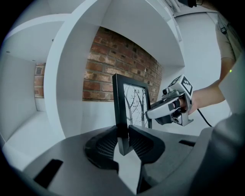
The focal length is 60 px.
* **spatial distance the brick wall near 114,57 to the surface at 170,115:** 17.5 inches
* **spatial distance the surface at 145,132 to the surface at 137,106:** 2.4 inches
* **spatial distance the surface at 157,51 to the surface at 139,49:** 6.6 inches
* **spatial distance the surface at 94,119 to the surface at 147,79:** 23.4 inches
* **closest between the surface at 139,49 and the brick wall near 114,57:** the brick wall near 114,57
